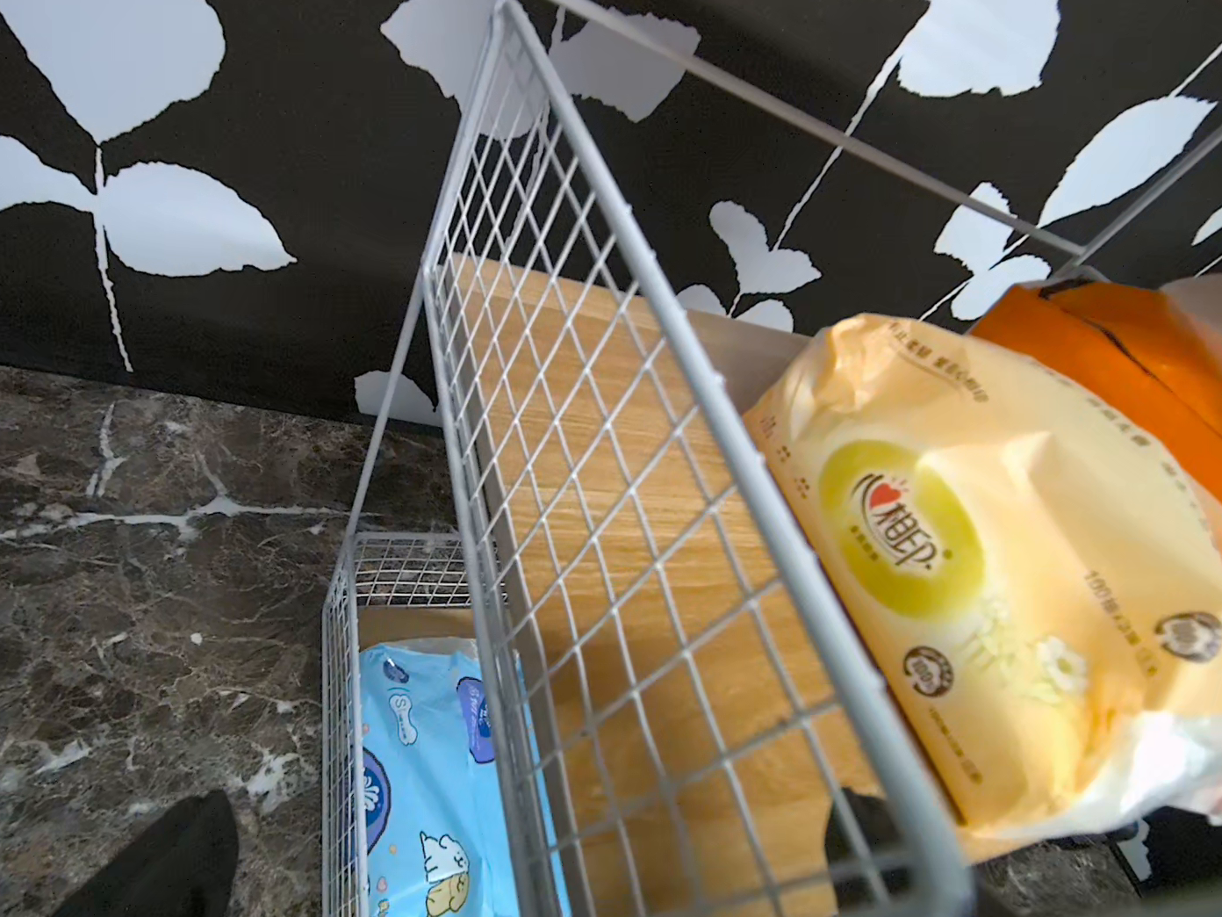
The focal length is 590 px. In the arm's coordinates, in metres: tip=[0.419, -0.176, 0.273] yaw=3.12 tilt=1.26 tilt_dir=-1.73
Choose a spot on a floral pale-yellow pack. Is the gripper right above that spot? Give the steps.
Floral pale-yellow pack: at (1104, 670)
Spot straight below the gripper: (496, 858)
Error right in the picture ≈ 0.112 m
Error up in the picture ≈ 0.029 m
Picture right, in the arm's axes = (cos(yaw), sin(yaw)) = (cos(3.12), sin(3.12)) = (-1.000, 0.022)
Picture up, in the arm's axes = (-sin(yaw), cos(yaw)) = (-0.022, -1.000)
Move = error right × picture right + error up × picture up = 0.112 × (-1.000, 0.022) + 0.029 × (-0.022, -1.000) = (-0.113, -0.027) m
Goal = tip + move = (0.419, -0.176) + (-0.113, -0.027) = (0.306, -0.203) m
Length of the move = √((-0.113)² + (-0.027)²) = 0.116 m
Lined up (within 0.02 m)? 0.116 ≥ 0.02, so no
